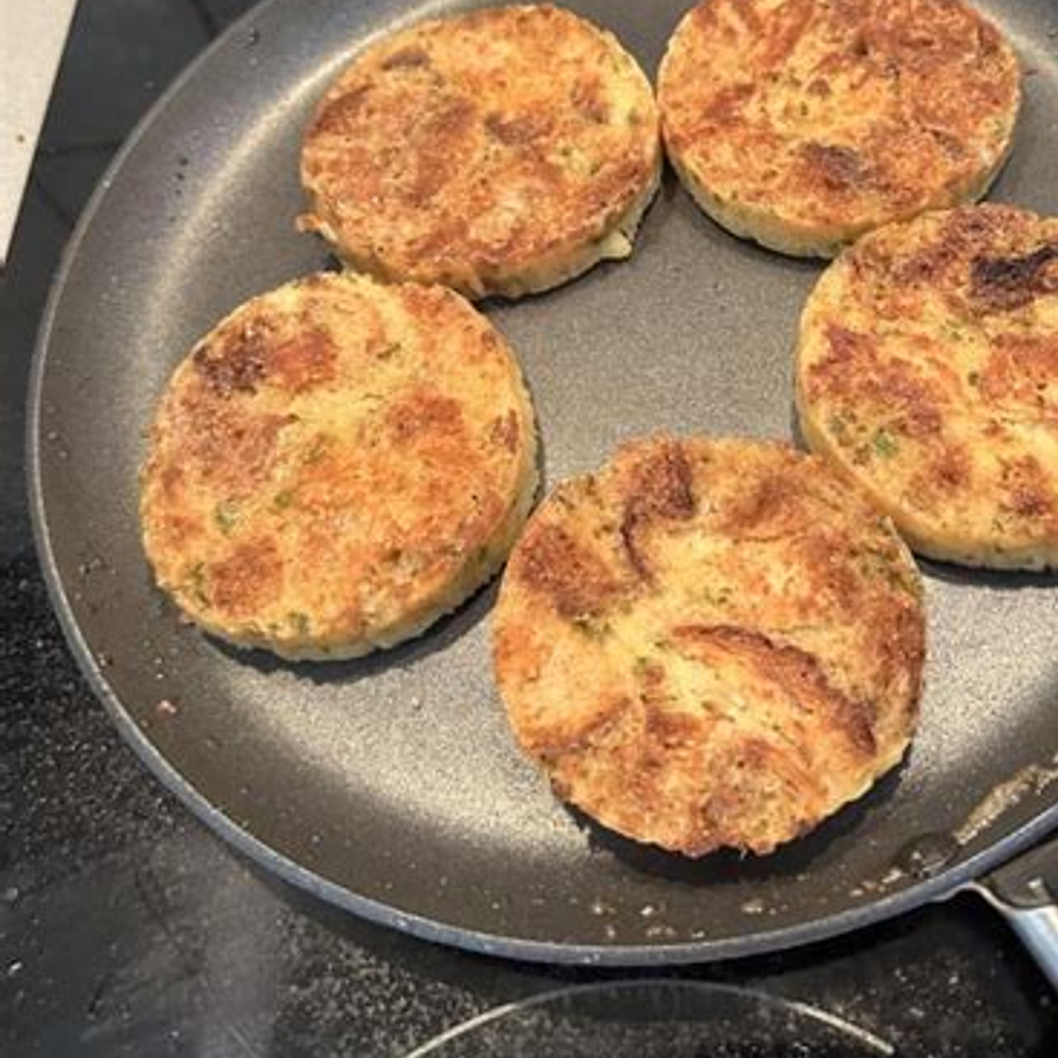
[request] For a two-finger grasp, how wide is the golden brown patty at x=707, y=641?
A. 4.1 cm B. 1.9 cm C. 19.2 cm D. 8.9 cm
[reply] D. 8.9 cm
